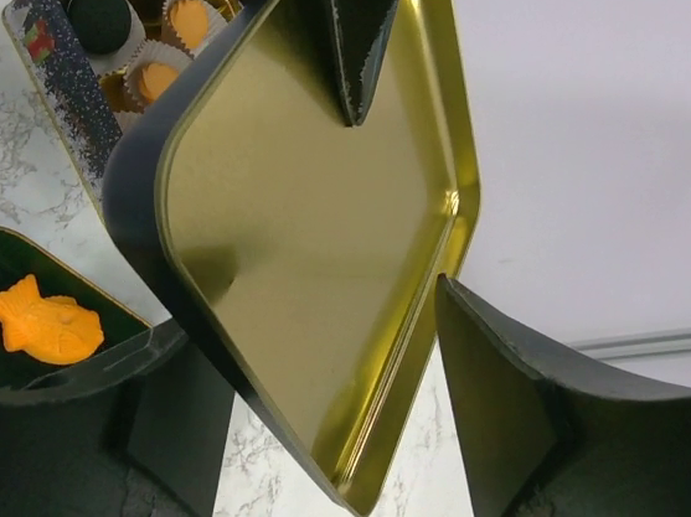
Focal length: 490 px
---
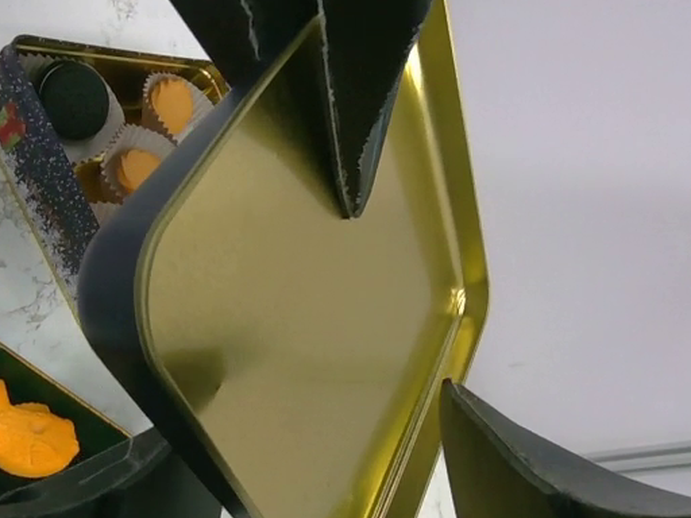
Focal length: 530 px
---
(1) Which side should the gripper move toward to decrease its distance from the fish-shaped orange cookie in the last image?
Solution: Left
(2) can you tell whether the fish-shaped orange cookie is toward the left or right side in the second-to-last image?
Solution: Left
